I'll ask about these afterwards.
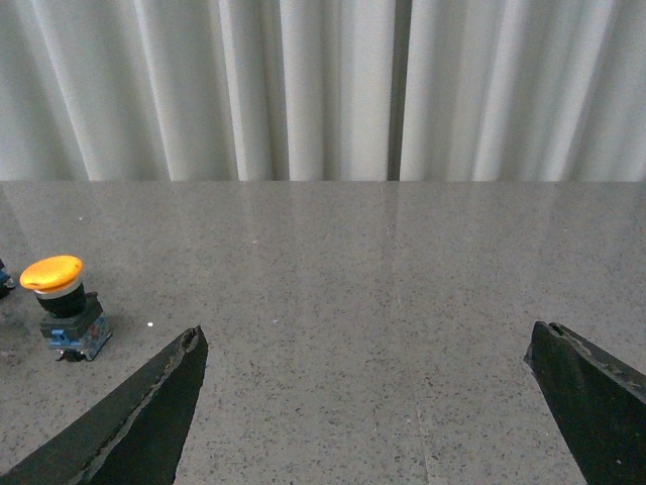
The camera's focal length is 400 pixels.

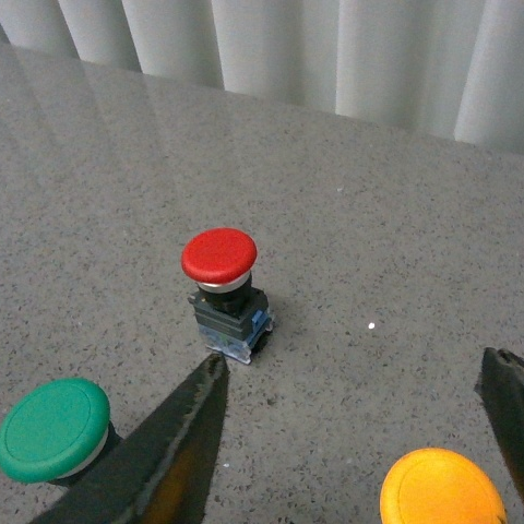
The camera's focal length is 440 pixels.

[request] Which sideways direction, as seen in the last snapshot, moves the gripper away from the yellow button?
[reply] left
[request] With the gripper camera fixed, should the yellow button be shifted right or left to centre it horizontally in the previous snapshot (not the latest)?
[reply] right
